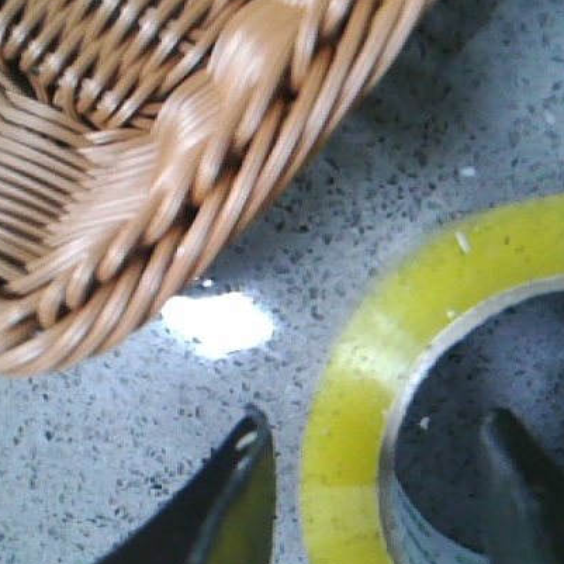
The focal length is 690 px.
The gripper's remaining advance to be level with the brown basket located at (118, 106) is 2.6 in.
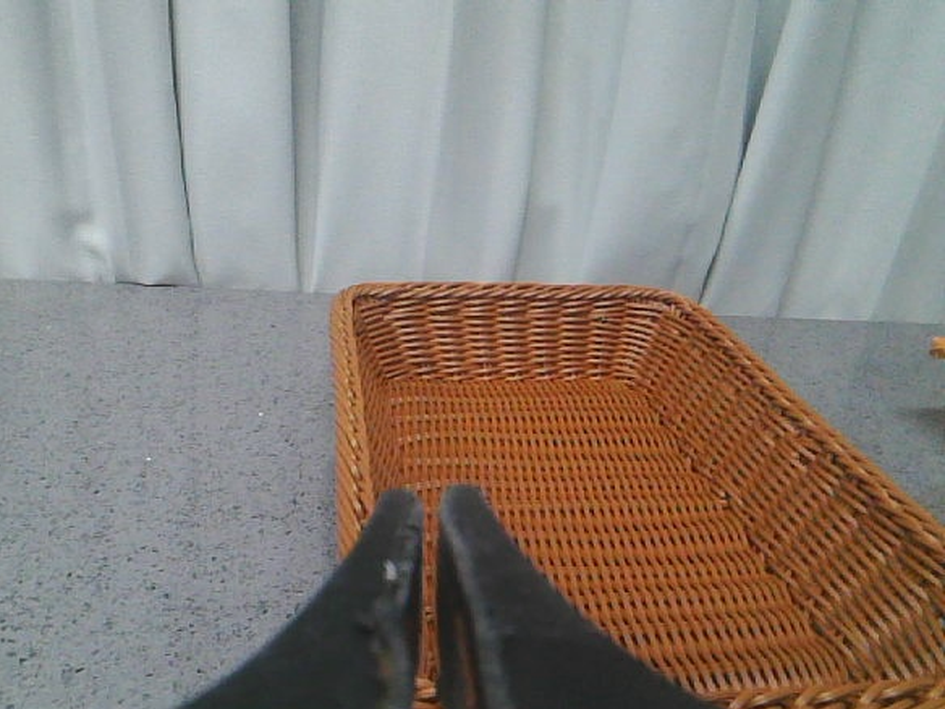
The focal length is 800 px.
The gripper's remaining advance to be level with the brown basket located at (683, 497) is 10.7 in.
